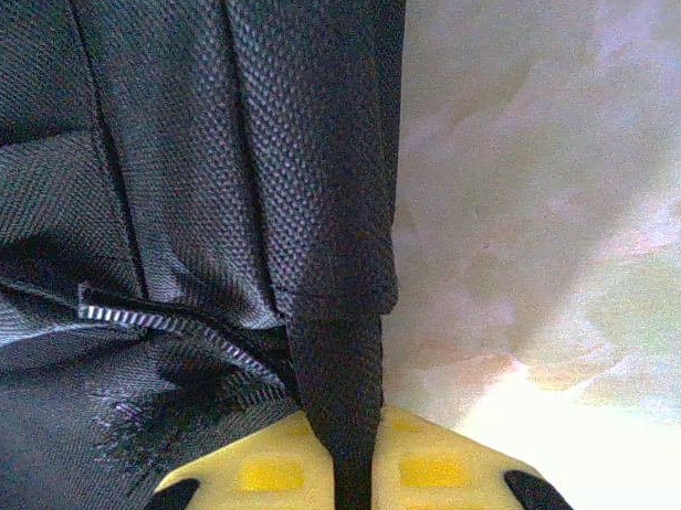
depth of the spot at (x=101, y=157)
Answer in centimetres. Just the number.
11.4
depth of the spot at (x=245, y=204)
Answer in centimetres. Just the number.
8.5
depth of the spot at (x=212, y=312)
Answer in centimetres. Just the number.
10.4
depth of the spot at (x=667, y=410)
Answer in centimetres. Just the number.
9.0
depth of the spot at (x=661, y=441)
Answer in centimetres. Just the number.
9.2
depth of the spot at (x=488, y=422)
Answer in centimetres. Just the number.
11.2
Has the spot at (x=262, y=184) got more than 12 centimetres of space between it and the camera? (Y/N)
N
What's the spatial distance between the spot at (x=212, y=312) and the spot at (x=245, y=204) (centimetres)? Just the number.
3.3
